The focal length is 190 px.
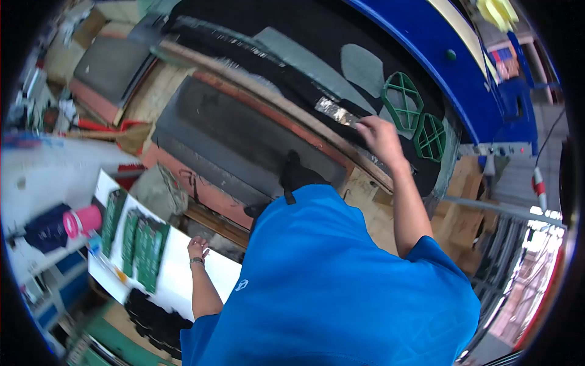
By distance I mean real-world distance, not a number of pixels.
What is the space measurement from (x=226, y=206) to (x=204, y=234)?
10.82 inches

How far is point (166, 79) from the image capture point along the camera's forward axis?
122.0cm

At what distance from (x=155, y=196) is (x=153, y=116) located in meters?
0.849

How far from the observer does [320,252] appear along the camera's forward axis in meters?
0.248

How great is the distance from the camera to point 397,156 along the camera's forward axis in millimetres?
376

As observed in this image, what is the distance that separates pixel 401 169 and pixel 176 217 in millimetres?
1213

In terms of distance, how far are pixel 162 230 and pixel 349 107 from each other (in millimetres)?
880

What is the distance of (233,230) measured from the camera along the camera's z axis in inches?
53.01

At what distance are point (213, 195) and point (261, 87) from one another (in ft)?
3.539

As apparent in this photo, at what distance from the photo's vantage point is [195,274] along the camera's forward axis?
0.490 metres

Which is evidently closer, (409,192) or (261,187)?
(409,192)

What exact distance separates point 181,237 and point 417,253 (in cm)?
88.2

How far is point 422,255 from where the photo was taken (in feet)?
0.826

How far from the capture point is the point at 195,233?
1185mm

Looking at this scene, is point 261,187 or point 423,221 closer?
point 423,221

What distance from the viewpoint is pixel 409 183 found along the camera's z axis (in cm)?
36.1

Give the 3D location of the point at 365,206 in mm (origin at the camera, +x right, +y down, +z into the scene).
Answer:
(739, 218, 1695)

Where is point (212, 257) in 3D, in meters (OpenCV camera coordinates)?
(-0.354, 0.345, 0.771)

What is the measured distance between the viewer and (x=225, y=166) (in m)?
1.352

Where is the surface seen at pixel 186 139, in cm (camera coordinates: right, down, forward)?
(-79.8, -34.7, 127.6)
